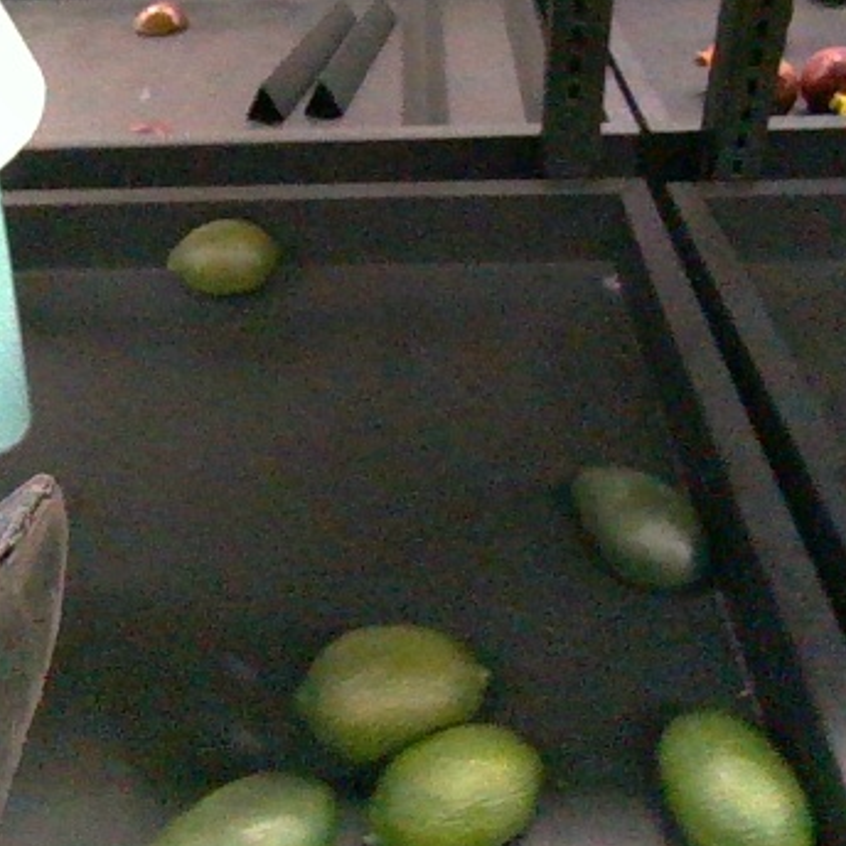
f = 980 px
### Estimate the gripper-frame move that brings the fingertips to the avocados. A rough figure will do.
Left: 1 cm, down: 35 cm, forward: 25 cm.

